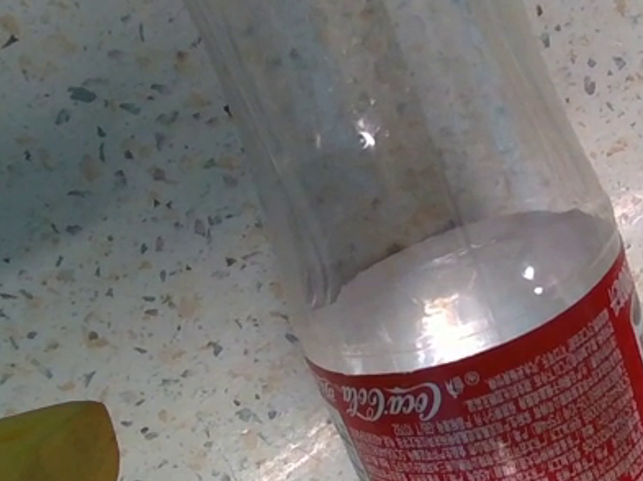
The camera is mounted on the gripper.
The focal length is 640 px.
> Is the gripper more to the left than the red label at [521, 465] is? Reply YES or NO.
YES
